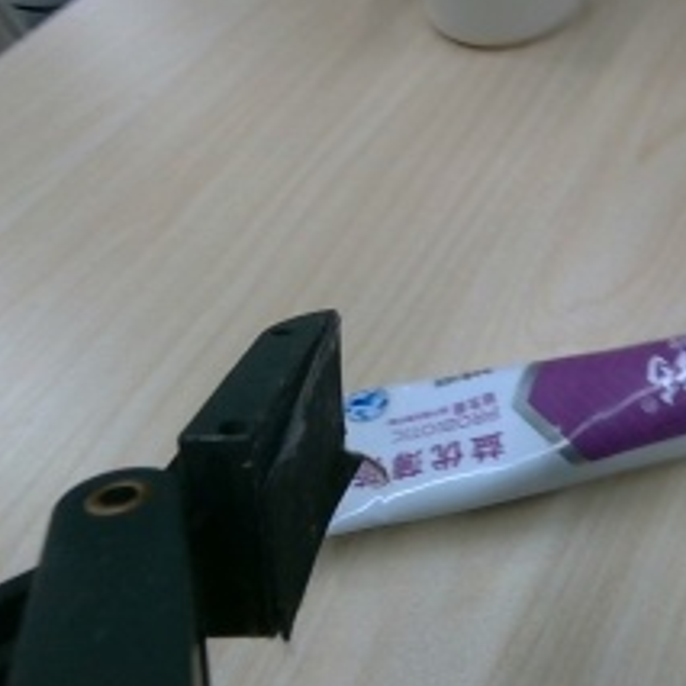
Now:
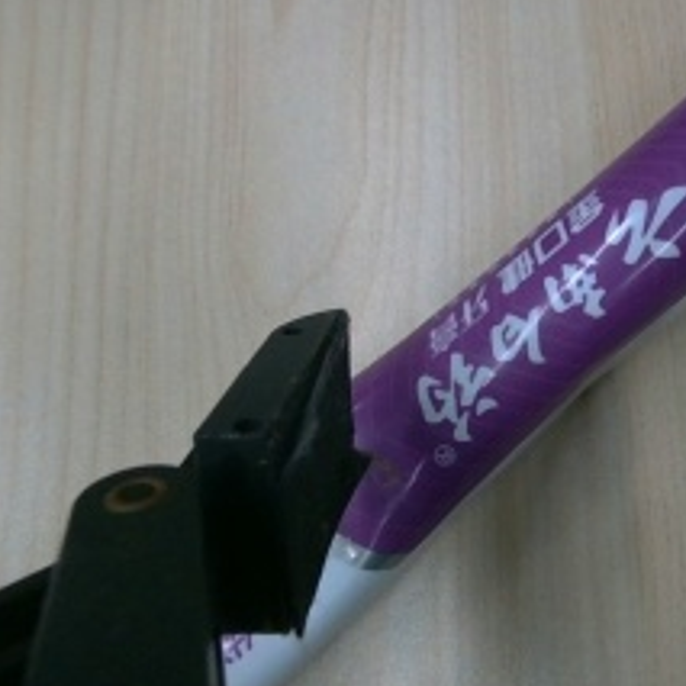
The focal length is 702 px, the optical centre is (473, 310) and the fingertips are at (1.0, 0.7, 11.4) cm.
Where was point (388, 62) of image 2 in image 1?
out of view
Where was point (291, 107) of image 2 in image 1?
[617, 214]
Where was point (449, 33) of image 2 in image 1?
out of view
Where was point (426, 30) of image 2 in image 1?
out of view
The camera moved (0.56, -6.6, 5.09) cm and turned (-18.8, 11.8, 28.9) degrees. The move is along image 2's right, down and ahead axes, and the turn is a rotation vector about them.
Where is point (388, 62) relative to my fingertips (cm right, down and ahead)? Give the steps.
Same point in image 1: out of view, so can't triangulate
Estimated depth ≈ 15.6 cm
Right of the camera = (x - centre x) · depth / focal length = (388 - 473) · 15.6 / 702 = -1.9 cm
Down from the camera = (y - centre y) · depth / focal length = (62 - 310) · 15.6 / 702 = -5.5 cm
Offset = (right, down, depth) - fingertips = (-1.9, -5.5, 15.6) - (1.0, 0.7, 11.4) = (-2.9, -6.2, 4.2) cm
If I closed now, would that point be between the fingertips? no
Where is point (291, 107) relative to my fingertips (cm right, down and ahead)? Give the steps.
Same point in image 1: (617, 214)
Lens distortion: small
With the camera's turn undone = (617, 214) rotated by (18.8, -11.8, -28.9) degrees = (351, -58)
Disparity in y = -58 - 107 = -165 px
Pixels from centre = -58 - 310 = -368 px
Depth = (focal length · move down - pixels from centre · move ahead) / disparity = (702 · (-6.6) - (-368) · 5.09) / (-165) = (-4633.2 - (-1873.12)) / (-165) = -2760.08 / (-165) = 16.7 cm
Right of the camera = (x - centre x) · depth / focal length = (291 - 473) · 16.7 / 702 = -4.3 cm
Down from the camera = (y - centre y) · depth / focal length = (107 - 310) · 16.7 / 702 = -4.8 cm
Offset = (right, down, depth) - fingertips = (-4.3, -4.8, 16.7) - (1.0, 0.7, 11.4) = (-5.3, -5.5, 5.3) cm
If I closed now, would that point be between the fingertips? no
